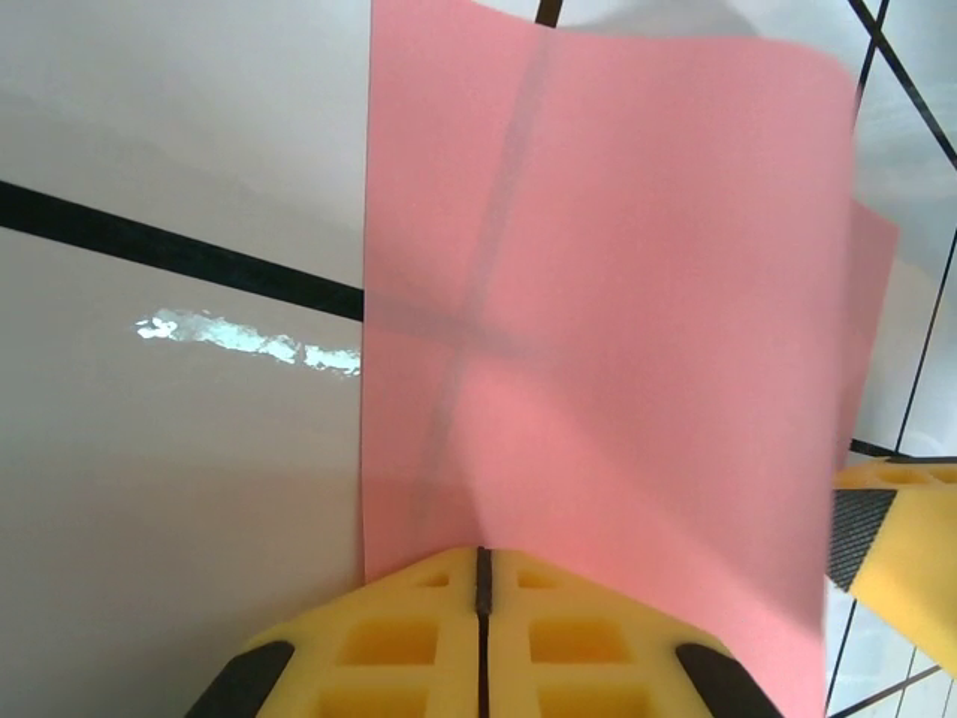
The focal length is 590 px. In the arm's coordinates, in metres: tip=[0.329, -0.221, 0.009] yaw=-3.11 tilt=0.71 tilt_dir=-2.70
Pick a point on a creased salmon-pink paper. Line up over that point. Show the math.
Creased salmon-pink paper: pixel (616, 292)
Going straight down, the gripper lands at: (474, 571)
Gap right in the image ~ 0.030 m
Gap up in the image ~ 0.043 m
Image right, in the arm's axes = (cos(yaw), sin(yaw)) = (cos(-3.11), sin(-3.11)) = (-1.000, -0.032)
Image up, in the arm's axes = (-sin(yaw), cos(yaw)) = (0.032, -1.000)
Move = gap right * image right + gap up * image up = 0.030 * (-1.000, -0.032) + 0.043 * (0.032, -1.000) = (-0.029, -0.044) m
New position = tip + move = (0.329, -0.221) + (-0.029, -0.044) = (0.300, -0.265) m
Length of the move = sqrt((-0.029)**2 + (-0.044)**2) = 0.053 m
Lined up to begin with (within 0.02 m)? 0.053 >= 0.02, so no
